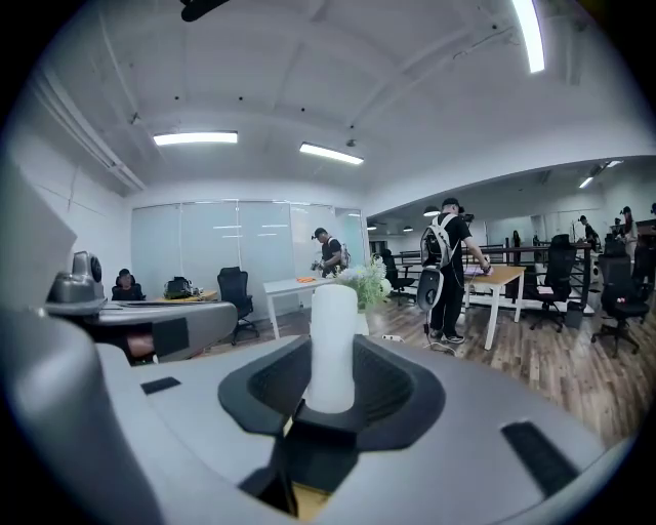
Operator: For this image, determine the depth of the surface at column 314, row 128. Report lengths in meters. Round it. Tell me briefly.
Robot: Somewhere near 2.2 m.
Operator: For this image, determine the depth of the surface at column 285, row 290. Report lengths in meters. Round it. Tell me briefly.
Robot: Somewhere near 1.8 m.
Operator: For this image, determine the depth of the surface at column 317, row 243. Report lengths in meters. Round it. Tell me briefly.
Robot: Somewhere near 3.4 m.
